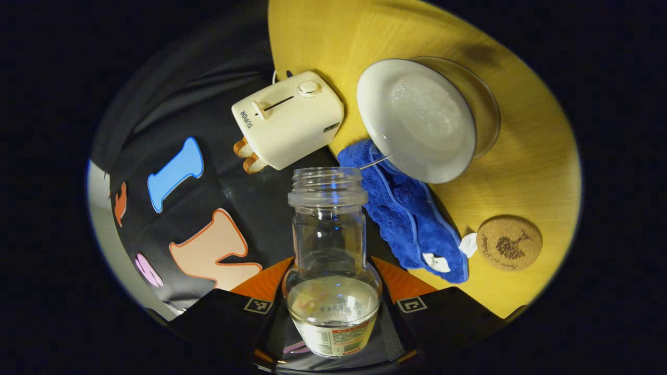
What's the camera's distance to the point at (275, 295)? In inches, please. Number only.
2.9
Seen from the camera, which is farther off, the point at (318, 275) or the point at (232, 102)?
point at (232, 102)
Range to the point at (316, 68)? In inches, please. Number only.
9.2
